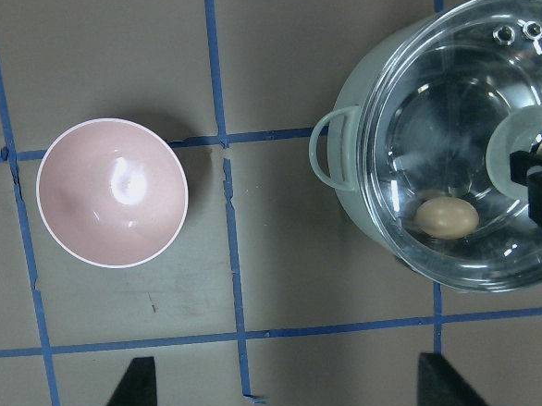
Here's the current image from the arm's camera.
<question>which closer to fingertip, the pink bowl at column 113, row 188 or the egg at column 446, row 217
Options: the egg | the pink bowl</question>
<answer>the egg</answer>
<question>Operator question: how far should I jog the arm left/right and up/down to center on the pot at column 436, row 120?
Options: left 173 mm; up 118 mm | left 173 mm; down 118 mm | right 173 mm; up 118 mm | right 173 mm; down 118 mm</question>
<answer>right 173 mm; up 118 mm</answer>
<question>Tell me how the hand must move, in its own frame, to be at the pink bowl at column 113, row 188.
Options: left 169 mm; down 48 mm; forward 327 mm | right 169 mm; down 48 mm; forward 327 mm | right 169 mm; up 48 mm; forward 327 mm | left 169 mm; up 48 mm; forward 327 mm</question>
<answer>left 169 mm; up 48 mm; forward 327 mm</answer>
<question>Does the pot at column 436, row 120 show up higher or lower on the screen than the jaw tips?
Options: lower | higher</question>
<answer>higher</answer>
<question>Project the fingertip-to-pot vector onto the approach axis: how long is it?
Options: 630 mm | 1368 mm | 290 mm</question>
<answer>290 mm</answer>
